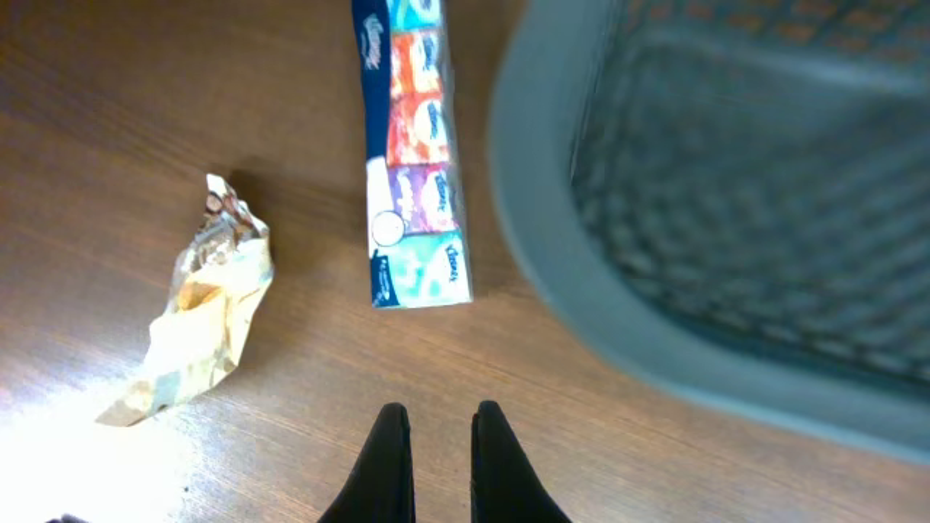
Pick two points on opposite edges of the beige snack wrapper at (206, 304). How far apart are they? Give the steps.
Actual size ≈ 16.2 cm
Edge pixels: (159, 409), (249, 211)
Size in the image = √((249 − 159)² + (409 − 211)²) = 217 px
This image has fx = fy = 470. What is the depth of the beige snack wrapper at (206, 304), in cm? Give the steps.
Distance from the camera = focal length × actual size ÷ size in the image = 470 × 16.2 ÷ 217 = 35.1 cm
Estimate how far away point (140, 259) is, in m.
0.425
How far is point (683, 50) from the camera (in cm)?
37.3
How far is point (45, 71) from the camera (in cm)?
45.6
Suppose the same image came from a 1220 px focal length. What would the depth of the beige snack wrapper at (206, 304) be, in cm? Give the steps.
Distance from the camera = focal length × actual size ÷ size in the image = 1220 × 16.2 ÷ 217 = 91.1 cm
